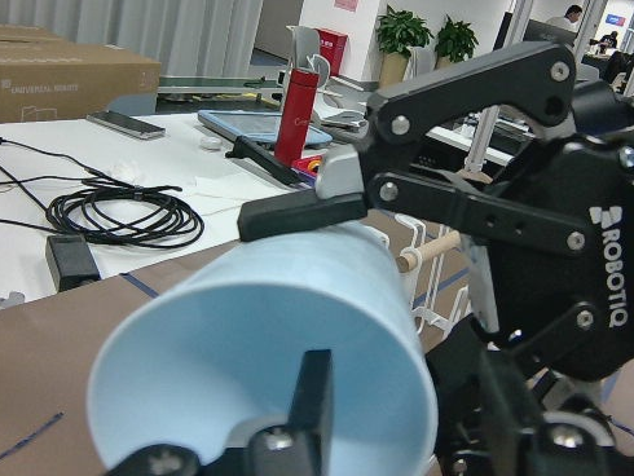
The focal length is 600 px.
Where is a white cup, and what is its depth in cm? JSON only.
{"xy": [202, 365], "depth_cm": 16.8}
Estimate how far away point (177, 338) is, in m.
0.16
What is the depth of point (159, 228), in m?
0.93
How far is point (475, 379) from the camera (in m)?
0.19
